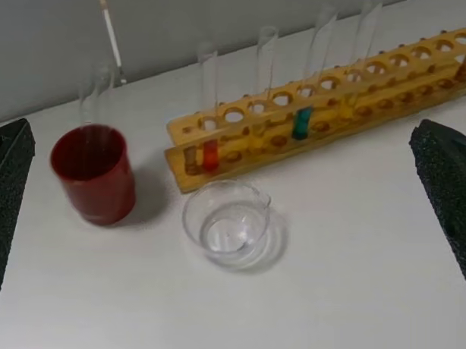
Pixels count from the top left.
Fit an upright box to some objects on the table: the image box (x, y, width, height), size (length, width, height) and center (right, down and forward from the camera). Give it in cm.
- red cup: [50, 124, 86, 101], [8.1, 7.7, 8.3], [-14.8, 0.4, 52.6] cm

